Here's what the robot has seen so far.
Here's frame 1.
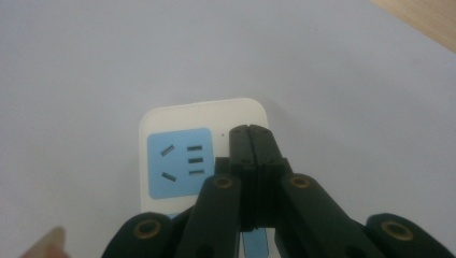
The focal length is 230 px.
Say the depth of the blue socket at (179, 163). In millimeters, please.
123 mm

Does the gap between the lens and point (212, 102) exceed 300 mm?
no

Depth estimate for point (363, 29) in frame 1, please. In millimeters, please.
177 mm

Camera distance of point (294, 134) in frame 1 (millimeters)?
158 mm

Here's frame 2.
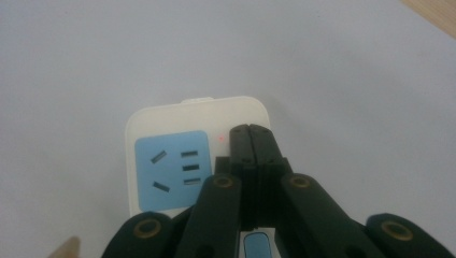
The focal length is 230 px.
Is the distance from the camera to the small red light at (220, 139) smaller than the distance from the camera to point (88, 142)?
yes

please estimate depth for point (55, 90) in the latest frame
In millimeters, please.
144 mm

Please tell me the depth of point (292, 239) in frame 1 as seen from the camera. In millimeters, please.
65 mm

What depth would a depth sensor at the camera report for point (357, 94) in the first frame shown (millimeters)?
165 mm

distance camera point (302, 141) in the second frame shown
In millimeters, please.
146 mm

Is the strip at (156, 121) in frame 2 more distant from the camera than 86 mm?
yes

